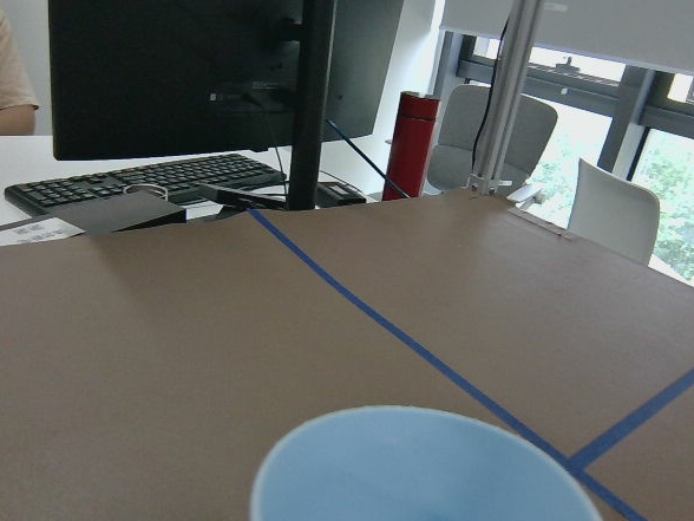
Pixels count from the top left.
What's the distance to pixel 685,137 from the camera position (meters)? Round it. around 1.80 meters
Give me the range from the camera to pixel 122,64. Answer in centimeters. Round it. around 55 centimeters
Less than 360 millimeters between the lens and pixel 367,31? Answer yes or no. no
